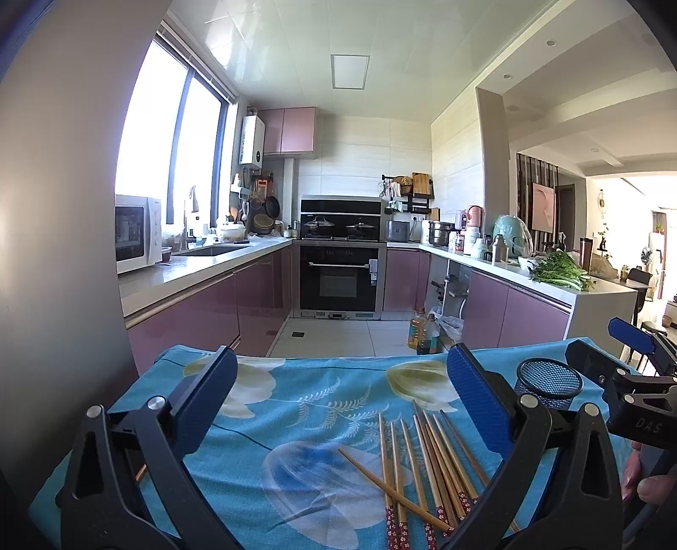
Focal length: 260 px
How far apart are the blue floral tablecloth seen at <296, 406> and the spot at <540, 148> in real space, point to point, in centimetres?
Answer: 412.4 centimetres
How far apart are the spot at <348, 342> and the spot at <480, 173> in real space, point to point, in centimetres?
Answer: 178.1 centimetres
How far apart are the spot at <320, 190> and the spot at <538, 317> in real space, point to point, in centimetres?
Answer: 263.8 centimetres
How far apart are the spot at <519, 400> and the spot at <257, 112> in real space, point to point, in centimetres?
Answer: 324.9 centimetres
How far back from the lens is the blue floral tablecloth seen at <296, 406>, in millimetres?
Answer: 305 millimetres
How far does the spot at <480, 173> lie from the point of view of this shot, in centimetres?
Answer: 176.8 centimetres
